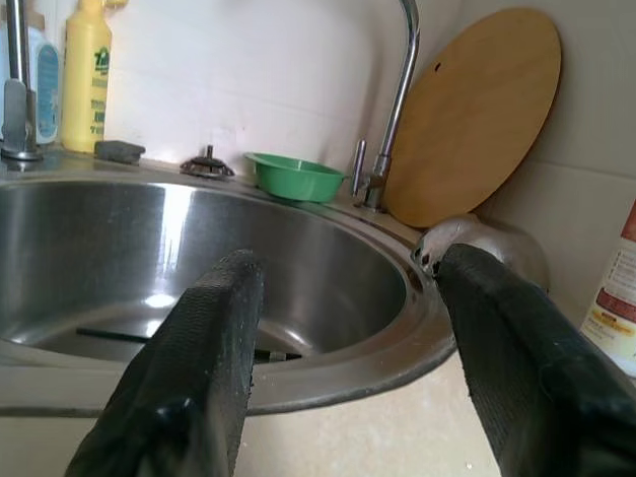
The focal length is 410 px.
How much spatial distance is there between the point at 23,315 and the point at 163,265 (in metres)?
0.15

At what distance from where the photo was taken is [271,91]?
59.3cm

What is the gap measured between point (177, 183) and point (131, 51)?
0.637 feet

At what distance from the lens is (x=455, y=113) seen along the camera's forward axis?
1.691ft

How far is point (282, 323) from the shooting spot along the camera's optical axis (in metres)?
0.50

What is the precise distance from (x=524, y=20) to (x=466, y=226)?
10.90 inches

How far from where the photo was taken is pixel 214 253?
1.696 feet

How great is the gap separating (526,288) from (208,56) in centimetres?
58.0

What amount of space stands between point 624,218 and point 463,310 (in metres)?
0.31

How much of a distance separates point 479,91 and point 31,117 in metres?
0.50

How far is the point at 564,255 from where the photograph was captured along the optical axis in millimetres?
365

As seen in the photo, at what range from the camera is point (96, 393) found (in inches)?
5.49

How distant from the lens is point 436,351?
223 mm

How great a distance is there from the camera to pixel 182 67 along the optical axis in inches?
21.80

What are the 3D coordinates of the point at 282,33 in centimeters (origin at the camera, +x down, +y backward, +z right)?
(-28.8, -57.2, -5.1)

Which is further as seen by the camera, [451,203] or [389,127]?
[389,127]

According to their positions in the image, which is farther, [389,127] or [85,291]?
[389,127]

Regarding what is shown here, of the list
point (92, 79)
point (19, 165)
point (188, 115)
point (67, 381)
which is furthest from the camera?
point (188, 115)

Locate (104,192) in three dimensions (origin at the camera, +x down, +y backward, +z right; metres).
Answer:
(-0.051, -0.450, -0.236)

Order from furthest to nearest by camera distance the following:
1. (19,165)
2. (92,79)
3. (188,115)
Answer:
(188,115) → (92,79) → (19,165)

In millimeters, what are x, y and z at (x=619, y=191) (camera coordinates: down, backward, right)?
(-38, -328, 242)

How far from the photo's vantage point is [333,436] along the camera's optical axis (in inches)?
5.64
